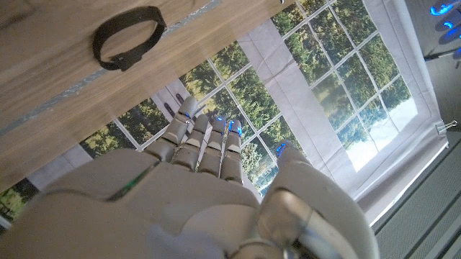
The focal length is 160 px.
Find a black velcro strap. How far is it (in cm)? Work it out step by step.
Position in the image: (130, 36)
Edge pixels: (97, 59), (161, 13)
Size in pixels = √((161 - 97)² + (59 - 13)²) = 79 px
Physical size ≈ 9.4 cm
Distance = focal length · physical size / size in pixels = 160 · 9.4 / 79 = 19.0 cm
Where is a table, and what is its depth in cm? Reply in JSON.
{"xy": [43, 72], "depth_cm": 17.1}
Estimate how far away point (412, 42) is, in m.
0.68
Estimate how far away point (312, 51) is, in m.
0.60
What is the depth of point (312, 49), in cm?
59.5
